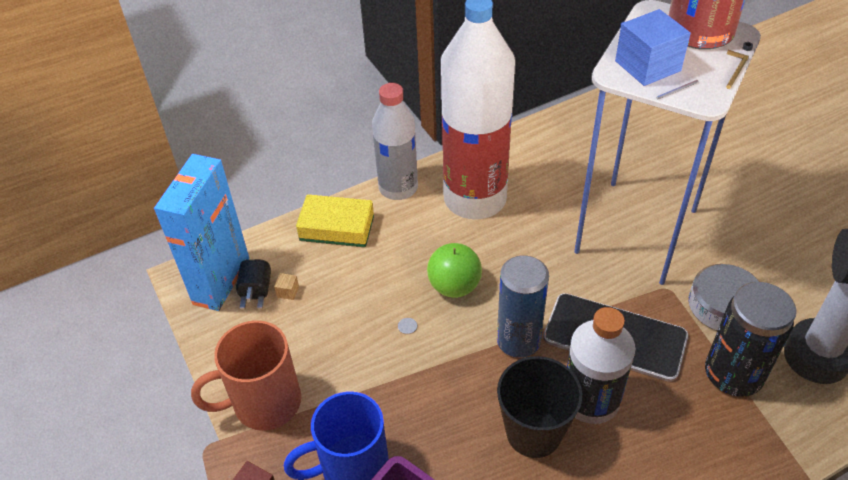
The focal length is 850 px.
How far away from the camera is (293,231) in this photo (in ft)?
3.786

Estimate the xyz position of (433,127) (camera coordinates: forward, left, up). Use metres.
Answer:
(2.208, -0.025, 0.292)

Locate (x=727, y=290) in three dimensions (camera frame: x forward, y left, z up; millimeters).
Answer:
(1022, -365, -61)

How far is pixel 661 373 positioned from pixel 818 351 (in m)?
0.174

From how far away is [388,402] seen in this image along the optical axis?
3.203ft

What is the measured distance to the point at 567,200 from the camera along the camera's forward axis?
1175 millimetres

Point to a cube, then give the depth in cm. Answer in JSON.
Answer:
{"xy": [286, 286], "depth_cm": 106.4}

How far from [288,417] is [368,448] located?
6.15 inches

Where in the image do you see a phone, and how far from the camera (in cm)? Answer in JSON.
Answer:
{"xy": [646, 332], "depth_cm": 101.8}

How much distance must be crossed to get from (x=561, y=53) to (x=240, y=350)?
59.84 inches

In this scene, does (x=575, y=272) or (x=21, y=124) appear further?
(x=21, y=124)

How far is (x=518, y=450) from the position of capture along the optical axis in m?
0.924

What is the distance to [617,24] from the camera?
225.7 cm

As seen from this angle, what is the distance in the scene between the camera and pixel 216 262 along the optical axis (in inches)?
40.67

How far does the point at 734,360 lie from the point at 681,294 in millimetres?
159

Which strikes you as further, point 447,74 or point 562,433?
point 447,74

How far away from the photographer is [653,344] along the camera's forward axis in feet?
3.302

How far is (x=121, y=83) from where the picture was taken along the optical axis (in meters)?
1.755

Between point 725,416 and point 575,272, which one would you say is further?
point 575,272
